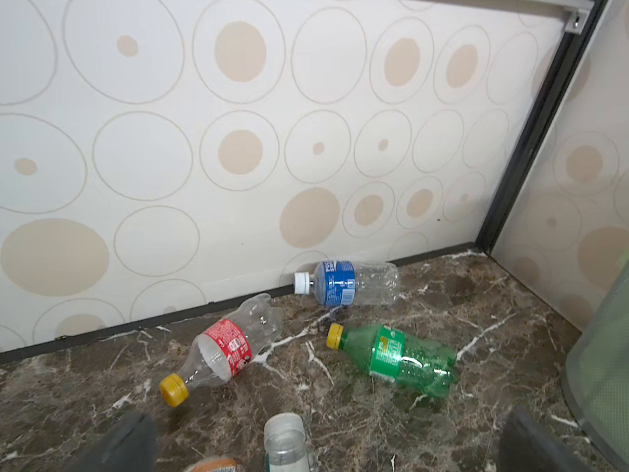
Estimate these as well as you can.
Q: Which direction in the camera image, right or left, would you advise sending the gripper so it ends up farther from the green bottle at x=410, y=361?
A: Left.
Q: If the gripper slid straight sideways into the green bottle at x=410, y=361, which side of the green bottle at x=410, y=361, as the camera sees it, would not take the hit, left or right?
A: Right.
